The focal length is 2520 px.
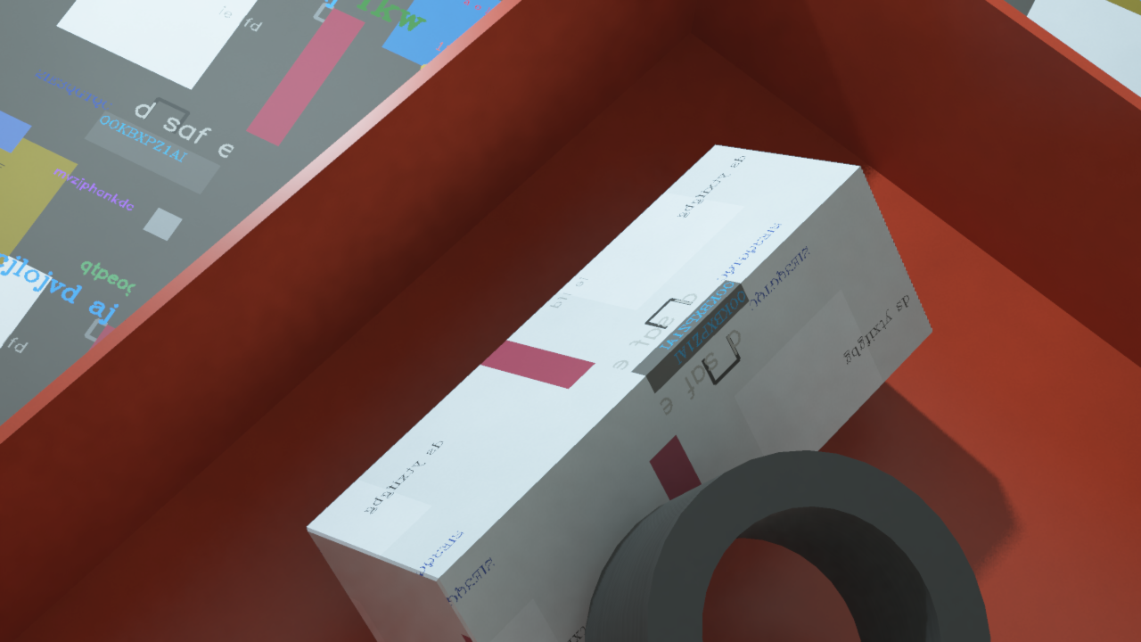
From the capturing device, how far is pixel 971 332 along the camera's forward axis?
88.1 centimetres

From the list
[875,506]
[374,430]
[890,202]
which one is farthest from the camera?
[890,202]

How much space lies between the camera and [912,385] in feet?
2.849

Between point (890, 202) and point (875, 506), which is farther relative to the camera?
point (890, 202)

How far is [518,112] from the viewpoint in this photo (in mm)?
851

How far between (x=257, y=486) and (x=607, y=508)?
0.456 feet

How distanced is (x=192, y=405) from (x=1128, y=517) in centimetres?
31.5

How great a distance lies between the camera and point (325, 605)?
2.658 feet

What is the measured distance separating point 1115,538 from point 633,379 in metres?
0.196

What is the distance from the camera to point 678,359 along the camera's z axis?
760 mm

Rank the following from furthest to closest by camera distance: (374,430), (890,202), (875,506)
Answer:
(890,202) → (374,430) → (875,506)

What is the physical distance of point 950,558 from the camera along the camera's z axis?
74.0cm

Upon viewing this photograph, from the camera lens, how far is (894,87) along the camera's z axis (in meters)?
0.872

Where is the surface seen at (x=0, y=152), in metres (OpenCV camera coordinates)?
(-0.202, -0.060, 0.891)

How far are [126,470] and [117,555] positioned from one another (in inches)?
1.76

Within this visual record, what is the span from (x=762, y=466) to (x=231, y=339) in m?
0.174

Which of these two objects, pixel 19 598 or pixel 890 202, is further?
pixel 890 202

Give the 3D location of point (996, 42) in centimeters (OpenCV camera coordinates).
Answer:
(13.8, -9.0, 81.7)

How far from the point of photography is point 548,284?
2.879ft

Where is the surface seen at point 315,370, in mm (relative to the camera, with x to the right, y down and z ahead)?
(-87, 17, 853)

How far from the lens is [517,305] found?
872mm

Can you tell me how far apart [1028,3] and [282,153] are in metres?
0.291

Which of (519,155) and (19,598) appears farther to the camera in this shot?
(519,155)
